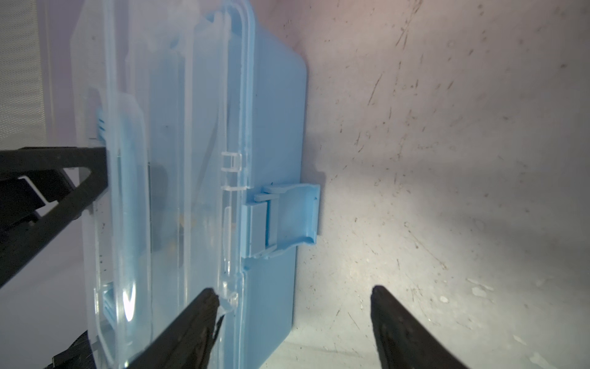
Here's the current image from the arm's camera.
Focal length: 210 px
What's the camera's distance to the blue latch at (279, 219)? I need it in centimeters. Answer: 14.9
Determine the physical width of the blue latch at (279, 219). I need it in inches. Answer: 1.9
